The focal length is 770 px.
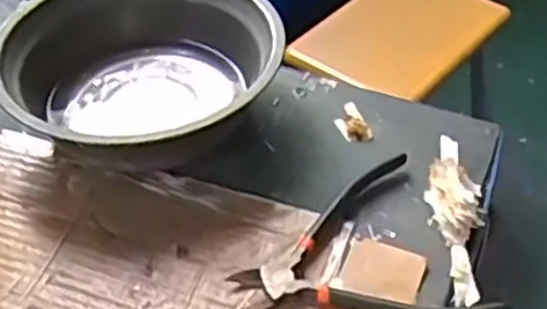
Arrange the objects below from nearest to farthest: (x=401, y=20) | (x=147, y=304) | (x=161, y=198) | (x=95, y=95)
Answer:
(x=147, y=304), (x=161, y=198), (x=95, y=95), (x=401, y=20)

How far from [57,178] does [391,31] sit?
900 millimetres

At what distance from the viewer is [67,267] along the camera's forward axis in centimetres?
45.6

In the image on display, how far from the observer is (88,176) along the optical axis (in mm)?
505

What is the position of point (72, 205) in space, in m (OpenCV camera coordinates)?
(-0.126, 0.032, 0.488)

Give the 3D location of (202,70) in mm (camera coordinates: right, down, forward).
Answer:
(-52, -63, 570)

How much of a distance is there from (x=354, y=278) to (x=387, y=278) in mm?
19

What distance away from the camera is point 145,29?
573mm

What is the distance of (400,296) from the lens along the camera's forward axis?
1.415 feet

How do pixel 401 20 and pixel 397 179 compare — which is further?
pixel 401 20

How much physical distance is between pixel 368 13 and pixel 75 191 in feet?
2.92

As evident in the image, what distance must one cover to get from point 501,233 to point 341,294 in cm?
110.5

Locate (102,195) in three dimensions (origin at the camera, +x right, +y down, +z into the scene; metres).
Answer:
(-0.109, 0.026, 0.494)

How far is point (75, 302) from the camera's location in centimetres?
44.0

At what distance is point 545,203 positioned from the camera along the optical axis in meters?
1.47

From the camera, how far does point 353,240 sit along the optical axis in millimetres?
469

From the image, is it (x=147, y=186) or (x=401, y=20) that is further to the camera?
(x=401, y=20)

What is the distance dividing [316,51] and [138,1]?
0.82 m

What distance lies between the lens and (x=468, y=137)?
0.53 meters

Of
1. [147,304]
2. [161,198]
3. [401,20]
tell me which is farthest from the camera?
[401,20]

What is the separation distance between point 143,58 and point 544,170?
1206 mm

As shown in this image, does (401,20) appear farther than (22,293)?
Yes

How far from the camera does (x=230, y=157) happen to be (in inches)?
20.21
